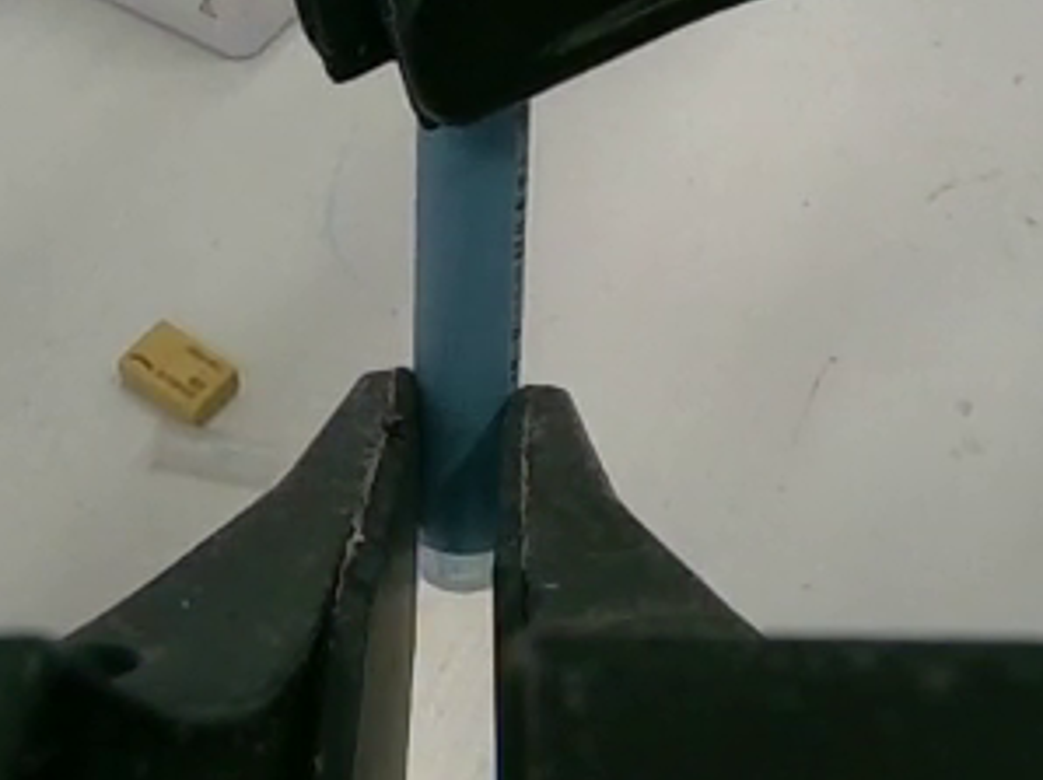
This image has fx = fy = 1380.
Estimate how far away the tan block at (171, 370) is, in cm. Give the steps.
Physical span ≈ 3.7 cm
Edge pixels: (133, 343), (224, 408)
Apparent span = sqrt((224 - 133)^2 + (408 - 343)^2) = 112 px
Depth = focal length * physical span / apparent span = 1380 * 3.7 / 112 = 45.6 cm
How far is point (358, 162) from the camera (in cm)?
52.0
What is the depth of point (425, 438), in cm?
14.0
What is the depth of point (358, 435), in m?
0.126
